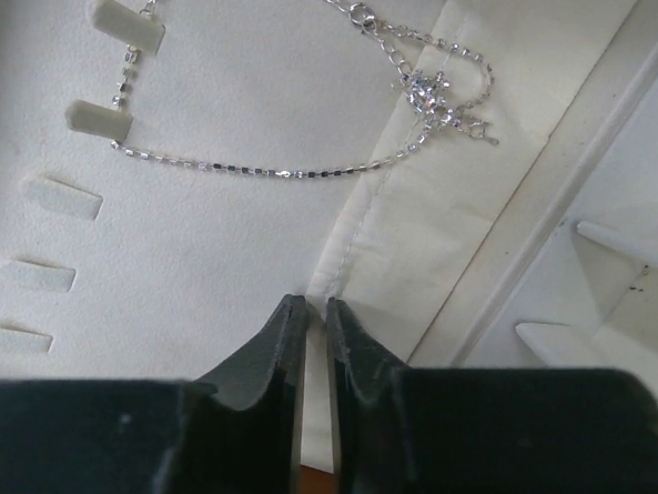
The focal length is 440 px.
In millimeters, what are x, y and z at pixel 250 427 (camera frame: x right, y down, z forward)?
(-8, 19, 45)

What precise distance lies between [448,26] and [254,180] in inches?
2.84

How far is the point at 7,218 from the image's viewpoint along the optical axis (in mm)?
125

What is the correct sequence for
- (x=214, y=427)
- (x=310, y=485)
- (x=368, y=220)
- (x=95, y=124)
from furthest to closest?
(x=310, y=485) → (x=368, y=220) → (x=95, y=124) → (x=214, y=427)

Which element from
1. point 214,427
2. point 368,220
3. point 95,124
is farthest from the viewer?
point 368,220

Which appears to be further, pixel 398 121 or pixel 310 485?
pixel 310 485

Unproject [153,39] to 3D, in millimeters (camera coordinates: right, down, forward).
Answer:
(-47, -56, 116)

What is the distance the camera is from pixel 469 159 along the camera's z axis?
13.7 centimetres

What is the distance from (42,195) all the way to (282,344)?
85 millimetres

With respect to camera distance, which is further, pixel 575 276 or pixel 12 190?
pixel 575 276

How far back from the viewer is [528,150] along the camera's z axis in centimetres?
13.9

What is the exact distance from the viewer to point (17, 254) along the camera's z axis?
129 millimetres

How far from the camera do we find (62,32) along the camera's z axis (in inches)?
4.44

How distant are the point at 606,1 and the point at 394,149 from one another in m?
0.074

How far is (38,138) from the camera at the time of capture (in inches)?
4.73

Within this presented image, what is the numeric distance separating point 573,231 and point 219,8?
0.127m

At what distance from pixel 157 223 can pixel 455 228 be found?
95 millimetres

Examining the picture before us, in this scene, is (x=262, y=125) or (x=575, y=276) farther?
(x=575, y=276)

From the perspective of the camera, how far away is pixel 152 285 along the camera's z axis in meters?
0.138

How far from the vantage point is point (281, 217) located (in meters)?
0.137

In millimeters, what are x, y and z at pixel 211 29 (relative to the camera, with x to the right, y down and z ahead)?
(-32, -59, 118)

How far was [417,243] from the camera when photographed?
14.3 cm
